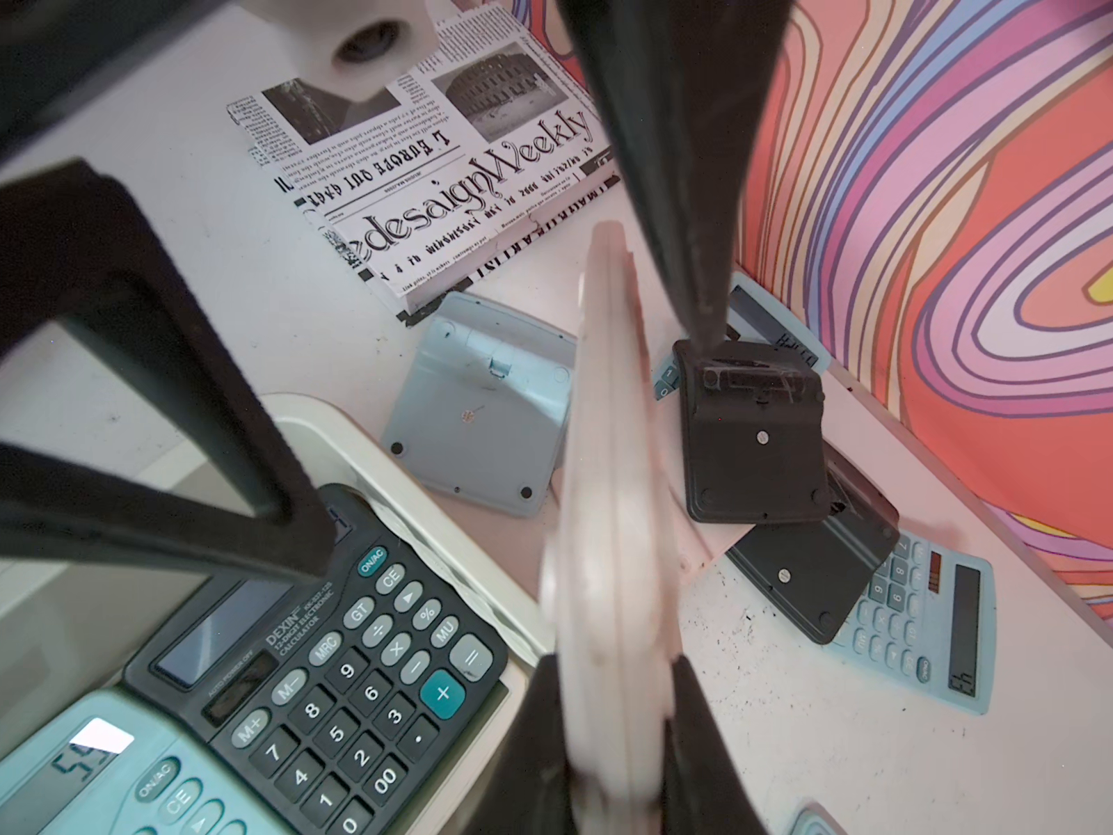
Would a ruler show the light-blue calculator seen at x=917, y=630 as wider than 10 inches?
no

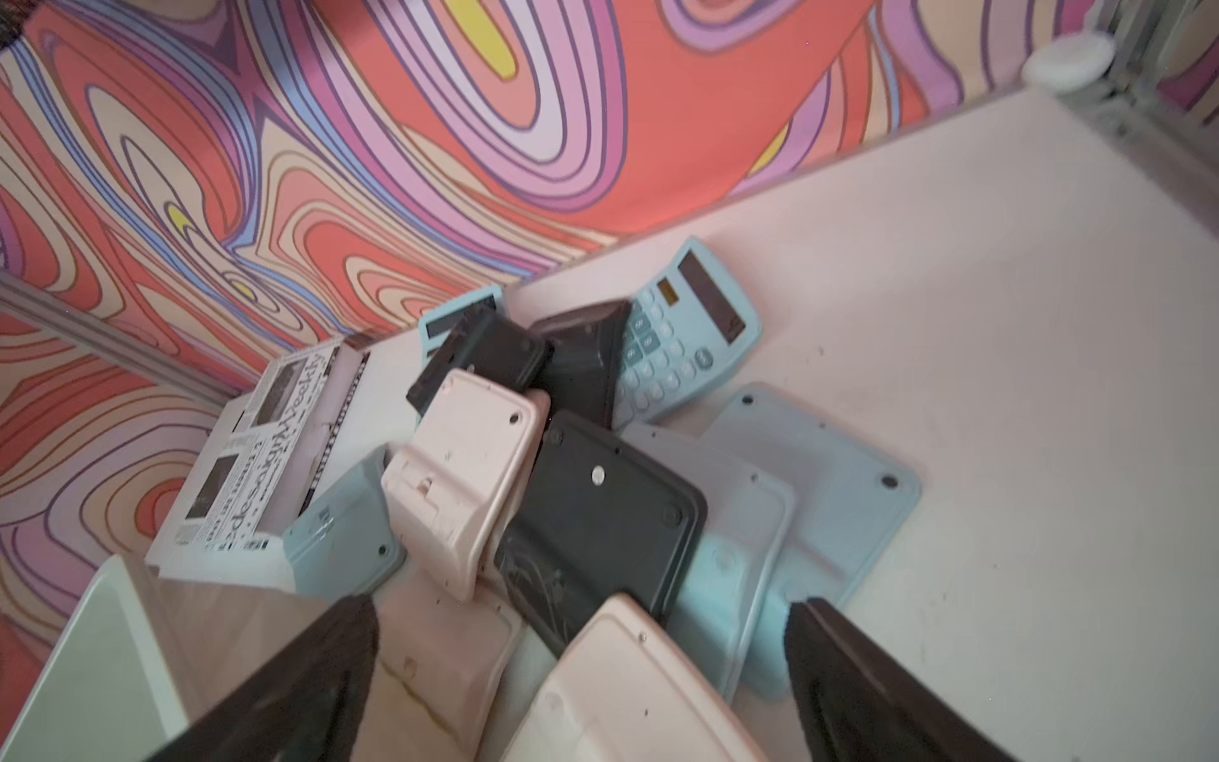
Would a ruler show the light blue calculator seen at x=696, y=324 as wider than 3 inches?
yes

